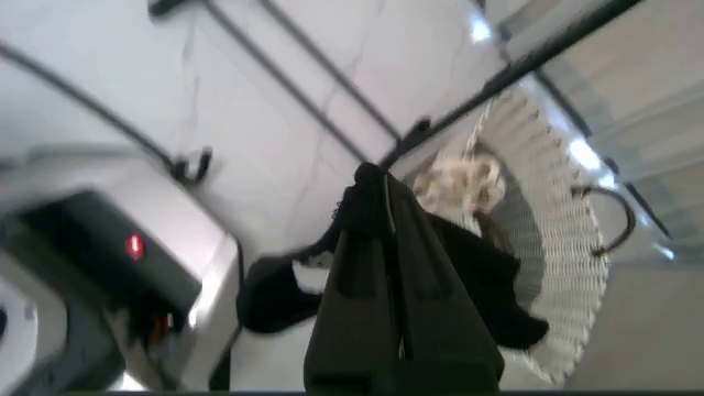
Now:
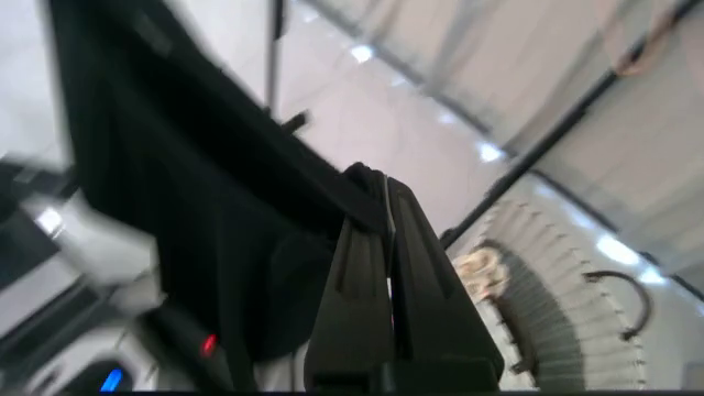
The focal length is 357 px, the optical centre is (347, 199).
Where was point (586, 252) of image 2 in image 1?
[556, 154]
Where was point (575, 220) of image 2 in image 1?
[553, 119]
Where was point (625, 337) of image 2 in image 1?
[595, 253]
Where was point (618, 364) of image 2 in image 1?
[581, 278]
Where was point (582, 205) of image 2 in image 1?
[564, 103]
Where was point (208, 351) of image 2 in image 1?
[138, 252]
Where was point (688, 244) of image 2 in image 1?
[653, 155]
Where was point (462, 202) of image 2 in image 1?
[443, 88]
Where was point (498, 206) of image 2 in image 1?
[497, 101]
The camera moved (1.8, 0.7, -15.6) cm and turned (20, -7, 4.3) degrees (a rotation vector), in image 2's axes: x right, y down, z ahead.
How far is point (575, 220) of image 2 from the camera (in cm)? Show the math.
Match in image 1: (553, 119)
Lens distortion: small
Without the rotation = (553, 119) rotated by (-20, 7, -4.3) degrees = (607, 226)
Disparity in x = 607 − 575 = 32 px
Pixels from centre = 607 − 347 = 260 px
Depth = (focal length × move right − pixels from centre × move ahead) / disparity = (357 × 1.8 − 260 × (-15.6)) / 32 = (642.6 − (-4056)) / 32 = 4698.6 / 32 = 146.8 cm
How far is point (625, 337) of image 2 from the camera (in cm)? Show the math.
Match in image 1: (595, 253)
Lens distortion: too large to triangulate
Depth by eye ≈ 72.0 cm
